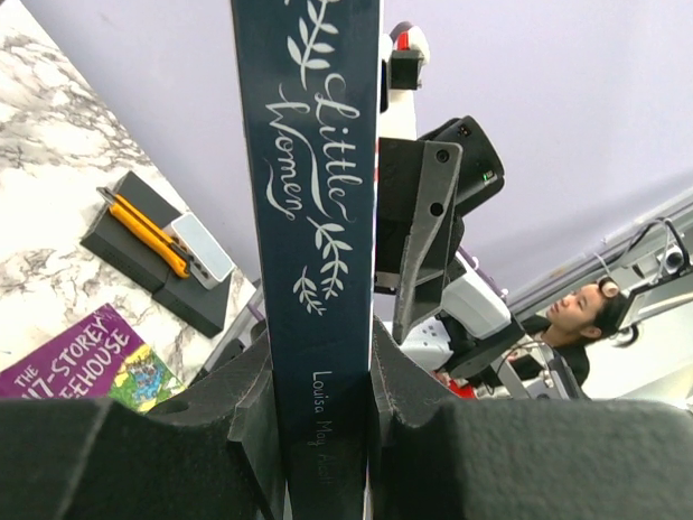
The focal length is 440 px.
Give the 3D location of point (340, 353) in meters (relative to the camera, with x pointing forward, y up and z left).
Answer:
(0.090, -0.019, 0.001)

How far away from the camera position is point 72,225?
0.502 metres

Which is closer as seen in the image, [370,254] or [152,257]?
[370,254]

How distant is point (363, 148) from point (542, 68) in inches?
27.81

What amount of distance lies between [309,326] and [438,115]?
0.668 metres

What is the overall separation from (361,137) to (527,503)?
0.181 feet

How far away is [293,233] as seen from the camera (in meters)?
0.077

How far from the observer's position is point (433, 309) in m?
0.263

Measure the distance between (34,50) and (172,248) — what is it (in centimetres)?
36.0

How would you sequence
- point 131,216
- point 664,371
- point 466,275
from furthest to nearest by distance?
point 664,371
point 131,216
point 466,275

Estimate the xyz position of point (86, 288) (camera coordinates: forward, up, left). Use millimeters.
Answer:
(468, -31, 279)

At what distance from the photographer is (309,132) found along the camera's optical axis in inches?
2.71

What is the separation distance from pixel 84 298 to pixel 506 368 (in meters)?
0.693

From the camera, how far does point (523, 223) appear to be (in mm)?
746

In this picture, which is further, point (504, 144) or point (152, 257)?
point (504, 144)

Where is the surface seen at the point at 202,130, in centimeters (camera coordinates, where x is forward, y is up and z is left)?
(74.2, 21.7, 24.3)

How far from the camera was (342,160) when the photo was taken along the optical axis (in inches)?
2.81

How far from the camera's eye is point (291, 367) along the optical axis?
9.1cm

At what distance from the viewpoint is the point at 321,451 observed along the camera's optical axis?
102mm

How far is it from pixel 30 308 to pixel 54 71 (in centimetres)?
41.8

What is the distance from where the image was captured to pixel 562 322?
60.85 inches

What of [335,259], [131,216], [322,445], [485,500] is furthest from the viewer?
[131,216]

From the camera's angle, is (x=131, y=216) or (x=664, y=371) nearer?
(x=131, y=216)
